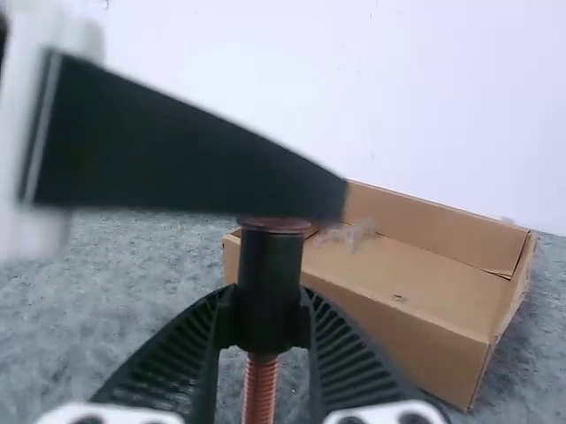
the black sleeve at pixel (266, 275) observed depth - 11.3 centimetres
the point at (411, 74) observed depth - 39.9 centimetres
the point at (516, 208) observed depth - 39.2 centimetres
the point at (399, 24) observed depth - 38.9 centimetres
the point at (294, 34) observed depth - 44.1 centimetres
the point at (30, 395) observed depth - 18.6 centimetres
